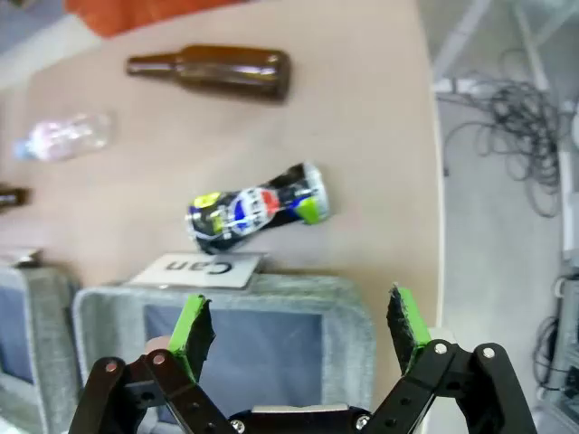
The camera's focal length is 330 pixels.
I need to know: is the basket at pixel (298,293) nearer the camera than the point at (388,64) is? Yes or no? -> yes
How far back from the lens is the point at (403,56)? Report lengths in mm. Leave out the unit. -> 325
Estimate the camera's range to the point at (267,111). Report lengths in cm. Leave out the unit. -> 34.3
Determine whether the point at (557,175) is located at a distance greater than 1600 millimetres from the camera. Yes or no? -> no
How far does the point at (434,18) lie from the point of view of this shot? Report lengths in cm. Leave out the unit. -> 107.5
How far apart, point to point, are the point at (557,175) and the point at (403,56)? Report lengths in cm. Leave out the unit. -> 120.9
